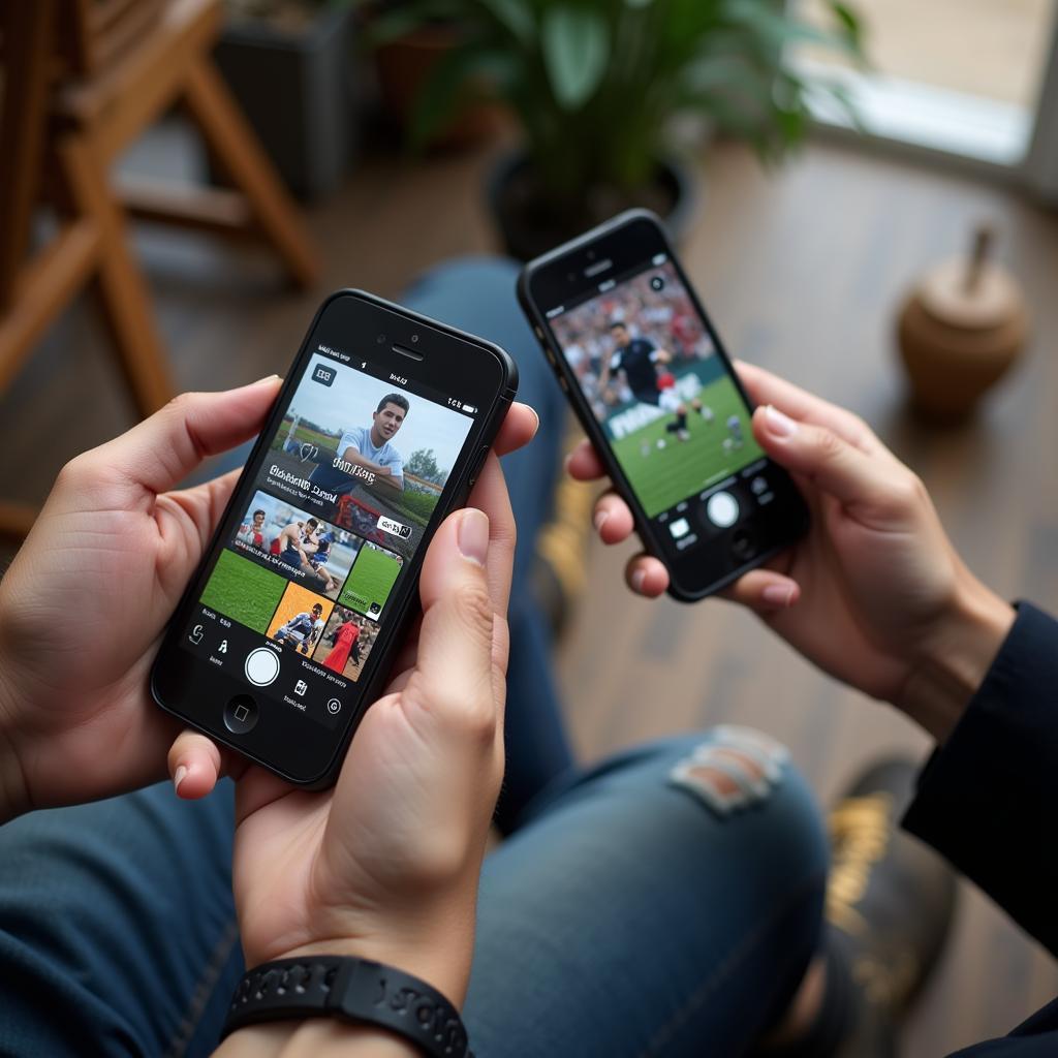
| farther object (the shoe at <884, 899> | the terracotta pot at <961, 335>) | the terracotta pot |
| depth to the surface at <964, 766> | 1.06 m |
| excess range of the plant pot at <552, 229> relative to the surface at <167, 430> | 0.82 m |
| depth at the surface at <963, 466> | 1.83 m |
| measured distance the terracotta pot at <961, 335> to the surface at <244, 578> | 0.99 m |
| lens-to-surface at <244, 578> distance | 1.02 m |
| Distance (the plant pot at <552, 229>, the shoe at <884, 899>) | 0.76 m |
